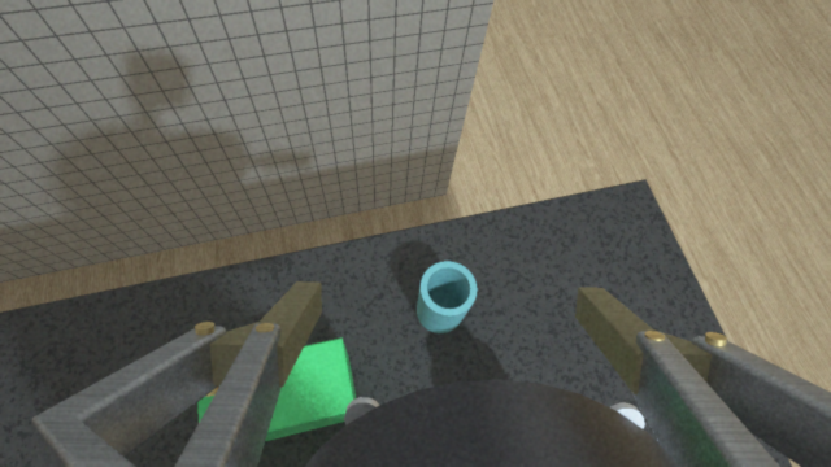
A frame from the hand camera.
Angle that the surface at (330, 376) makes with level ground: 0 degrees
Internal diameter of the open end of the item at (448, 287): 1.0 in
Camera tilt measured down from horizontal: 65 degrees
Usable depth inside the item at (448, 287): 1.8 in
